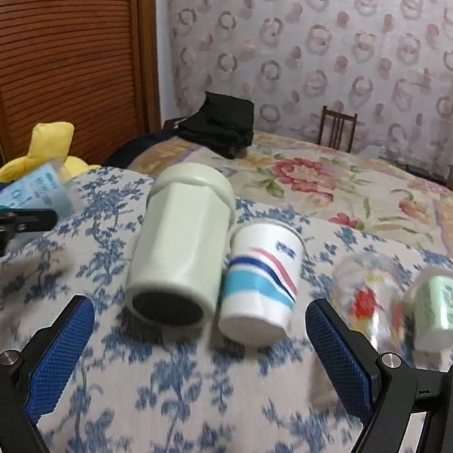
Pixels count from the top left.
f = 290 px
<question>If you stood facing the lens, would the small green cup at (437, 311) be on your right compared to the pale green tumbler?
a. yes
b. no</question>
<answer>b.</answer>
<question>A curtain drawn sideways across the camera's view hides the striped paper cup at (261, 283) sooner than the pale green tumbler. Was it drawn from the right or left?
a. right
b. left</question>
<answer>a.</answer>
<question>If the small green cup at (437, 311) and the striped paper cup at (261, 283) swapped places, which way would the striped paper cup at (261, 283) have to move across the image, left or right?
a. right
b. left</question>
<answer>a.</answer>
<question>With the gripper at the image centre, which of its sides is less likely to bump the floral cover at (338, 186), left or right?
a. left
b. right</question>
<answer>a.</answer>
